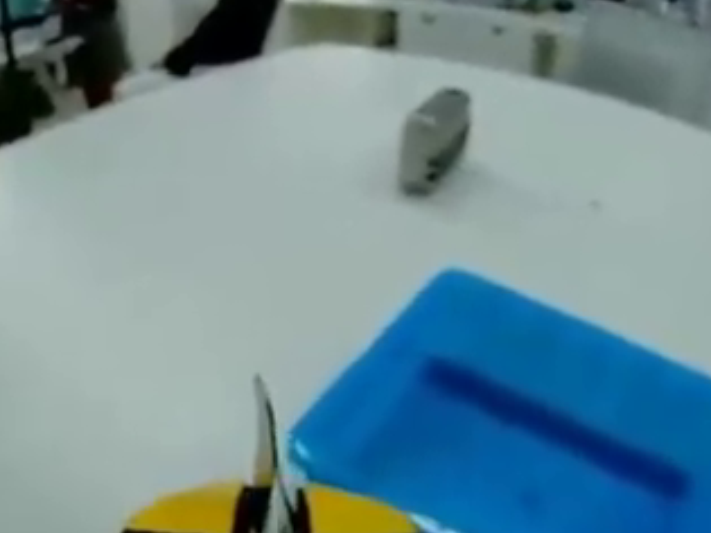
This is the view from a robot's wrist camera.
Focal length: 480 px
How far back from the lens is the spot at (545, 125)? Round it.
around 24 inches

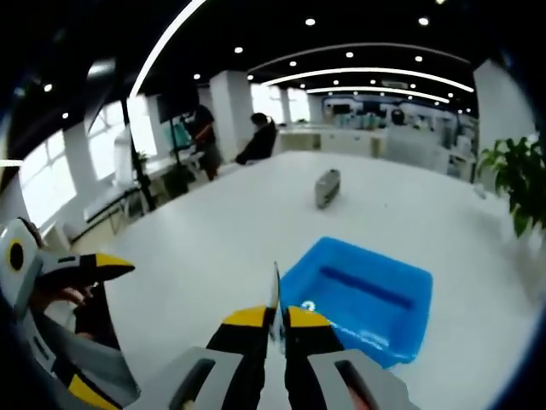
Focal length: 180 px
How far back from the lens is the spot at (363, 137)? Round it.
around 78 inches

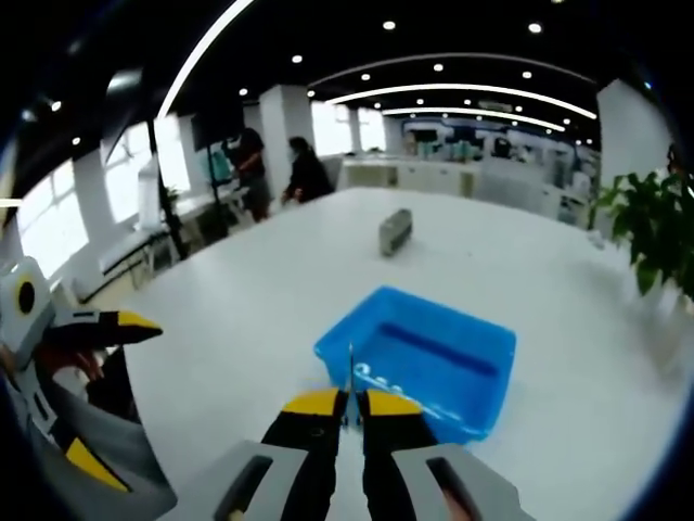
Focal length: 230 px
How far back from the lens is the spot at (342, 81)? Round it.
around 123 inches

